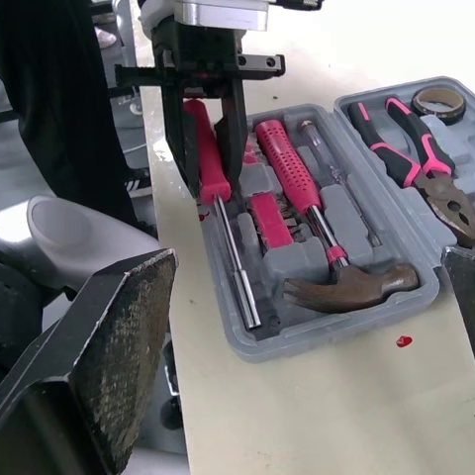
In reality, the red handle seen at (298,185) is 2 cm wide.
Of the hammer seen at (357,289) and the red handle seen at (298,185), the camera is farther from the red handle.
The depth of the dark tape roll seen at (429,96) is 33 cm.
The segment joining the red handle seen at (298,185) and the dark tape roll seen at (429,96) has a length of 16 cm.
